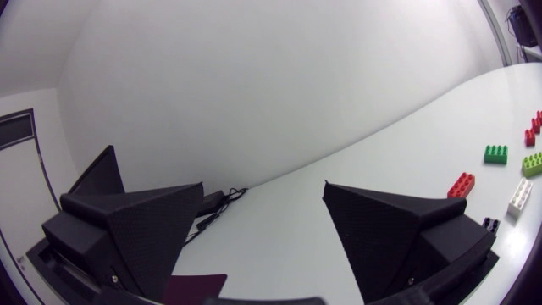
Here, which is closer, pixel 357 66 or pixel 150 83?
pixel 357 66

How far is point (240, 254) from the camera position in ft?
1.311

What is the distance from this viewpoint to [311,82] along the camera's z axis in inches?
28.36

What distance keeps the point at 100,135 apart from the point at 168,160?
0.750 metres

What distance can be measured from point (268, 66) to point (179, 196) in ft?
2.408

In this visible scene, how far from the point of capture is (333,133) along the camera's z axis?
2.439 ft

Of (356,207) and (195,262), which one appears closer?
(356,207)

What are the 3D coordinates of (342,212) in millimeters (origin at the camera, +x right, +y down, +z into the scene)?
(41, 38, 87)

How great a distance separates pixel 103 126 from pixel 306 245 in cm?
146.9

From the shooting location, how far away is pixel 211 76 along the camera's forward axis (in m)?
0.800

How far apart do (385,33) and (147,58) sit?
1174mm

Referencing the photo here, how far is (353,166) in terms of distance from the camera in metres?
0.545

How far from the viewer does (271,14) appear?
27.05 inches

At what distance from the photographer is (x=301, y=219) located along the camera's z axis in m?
0.434

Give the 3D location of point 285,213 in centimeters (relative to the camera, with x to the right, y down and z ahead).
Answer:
(6.6, 20.9, 50.3)

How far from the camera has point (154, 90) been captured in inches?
34.74

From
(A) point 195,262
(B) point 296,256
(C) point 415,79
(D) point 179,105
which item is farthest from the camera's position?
(D) point 179,105

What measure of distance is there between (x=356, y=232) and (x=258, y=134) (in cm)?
74.7

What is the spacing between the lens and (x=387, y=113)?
674mm

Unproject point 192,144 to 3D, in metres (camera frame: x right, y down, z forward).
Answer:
(-0.339, 0.032, 0.896)

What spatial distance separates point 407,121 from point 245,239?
710mm

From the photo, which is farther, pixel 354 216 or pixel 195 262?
pixel 195 262

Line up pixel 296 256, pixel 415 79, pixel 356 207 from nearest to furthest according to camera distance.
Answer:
pixel 356 207 → pixel 296 256 → pixel 415 79
